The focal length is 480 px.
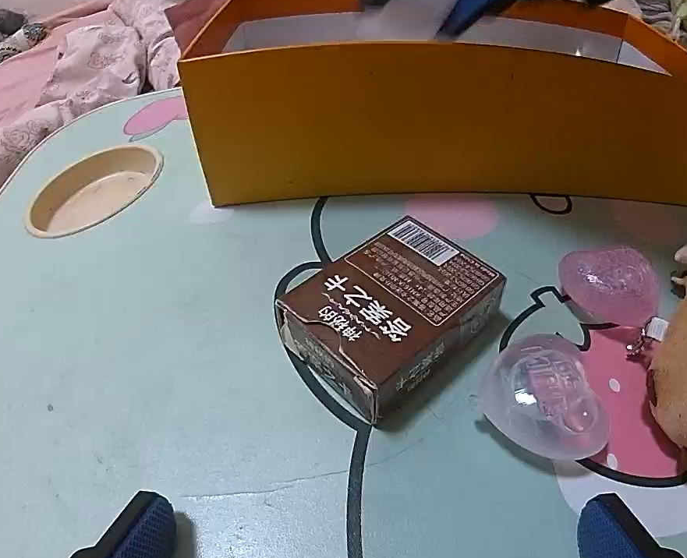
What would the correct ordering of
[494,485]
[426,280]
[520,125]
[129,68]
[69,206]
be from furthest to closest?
[129,68] > [69,206] > [520,125] > [426,280] > [494,485]

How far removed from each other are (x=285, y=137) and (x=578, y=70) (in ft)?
0.371

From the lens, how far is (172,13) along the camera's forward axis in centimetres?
43.7

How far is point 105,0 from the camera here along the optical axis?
1070mm

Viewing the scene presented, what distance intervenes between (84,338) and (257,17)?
20.4cm

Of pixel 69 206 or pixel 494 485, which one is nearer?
pixel 494 485

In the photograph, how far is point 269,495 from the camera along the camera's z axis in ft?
0.364

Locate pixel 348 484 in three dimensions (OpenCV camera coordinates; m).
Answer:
(0.001, 0.051, 0.112)

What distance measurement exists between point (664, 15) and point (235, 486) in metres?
1.153

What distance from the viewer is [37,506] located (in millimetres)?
108

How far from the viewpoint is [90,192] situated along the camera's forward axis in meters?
0.227

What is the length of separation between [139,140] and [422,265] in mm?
199

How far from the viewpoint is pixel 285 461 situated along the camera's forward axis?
117 millimetres

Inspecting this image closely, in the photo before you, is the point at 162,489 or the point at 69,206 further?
the point at 69,206

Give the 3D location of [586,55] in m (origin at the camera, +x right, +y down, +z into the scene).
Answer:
(0.150, -0.151, 0.258)

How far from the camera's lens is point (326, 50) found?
153 millimetres

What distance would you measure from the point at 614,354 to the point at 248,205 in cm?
15.0

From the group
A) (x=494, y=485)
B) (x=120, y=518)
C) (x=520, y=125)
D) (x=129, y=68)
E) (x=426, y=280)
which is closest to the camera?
(x=120, y=518)

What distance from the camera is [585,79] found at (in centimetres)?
15.5

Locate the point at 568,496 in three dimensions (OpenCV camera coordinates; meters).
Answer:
(0.058, 0.055, 0.105)

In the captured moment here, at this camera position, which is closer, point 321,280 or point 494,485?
point 494,485

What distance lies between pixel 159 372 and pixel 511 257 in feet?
0.417

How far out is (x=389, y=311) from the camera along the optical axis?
0.411 ft
